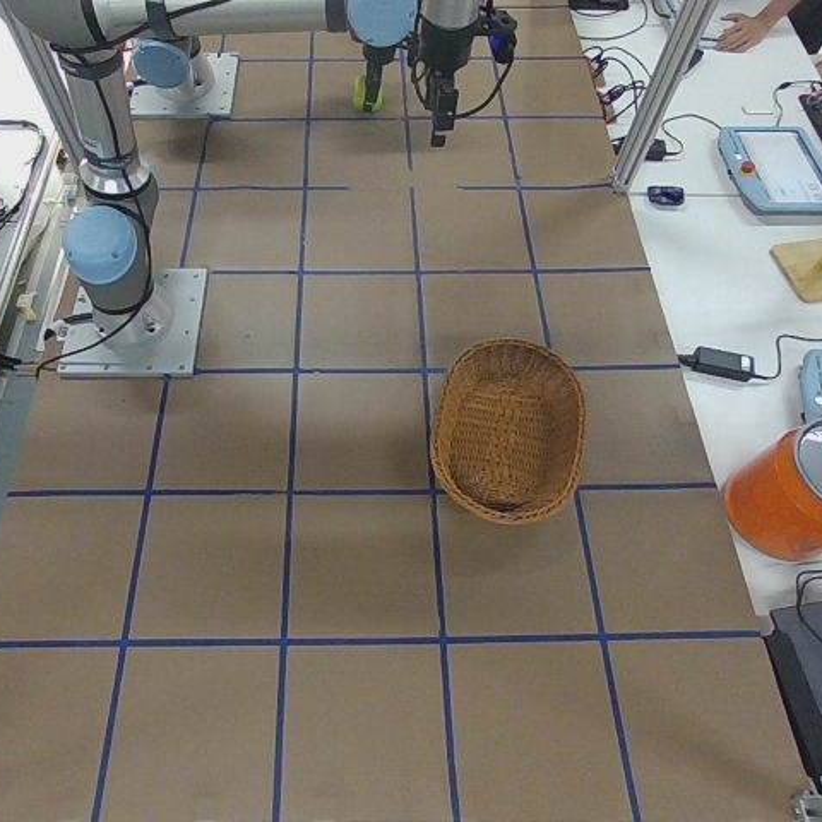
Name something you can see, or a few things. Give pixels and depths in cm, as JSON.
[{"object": "aluminium frame post", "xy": [685, 43], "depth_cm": 110.8}, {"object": "orange bucket", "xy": [816, 487], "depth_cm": 92.1}, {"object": "wooden stand", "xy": [816, 271], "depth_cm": 137.4}, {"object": "teach pendant tablet", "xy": [774, 170], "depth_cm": 152.5}, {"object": "black power adapter", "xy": [708, 360], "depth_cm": 125.6}]
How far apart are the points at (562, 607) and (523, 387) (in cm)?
38.2
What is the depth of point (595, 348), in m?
1.202
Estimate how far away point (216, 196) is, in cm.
140.4
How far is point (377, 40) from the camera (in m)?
0.703
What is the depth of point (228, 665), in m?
0.930
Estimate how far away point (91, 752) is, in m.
0.876
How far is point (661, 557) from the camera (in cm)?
100.2
